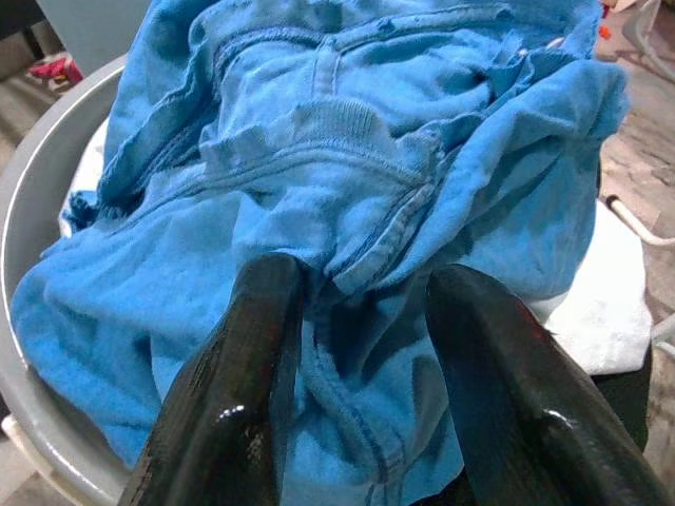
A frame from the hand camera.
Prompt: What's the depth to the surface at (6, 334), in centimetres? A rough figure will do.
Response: about 19 centimetres

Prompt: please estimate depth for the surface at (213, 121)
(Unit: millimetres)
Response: about 162 millimetres

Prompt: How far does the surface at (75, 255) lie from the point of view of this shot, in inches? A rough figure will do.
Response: about 6 inches

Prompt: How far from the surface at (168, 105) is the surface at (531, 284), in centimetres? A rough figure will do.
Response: about 15 centimetres

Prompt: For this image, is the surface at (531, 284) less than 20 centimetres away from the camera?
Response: yes

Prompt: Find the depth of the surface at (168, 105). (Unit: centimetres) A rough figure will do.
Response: about 16 centimetres

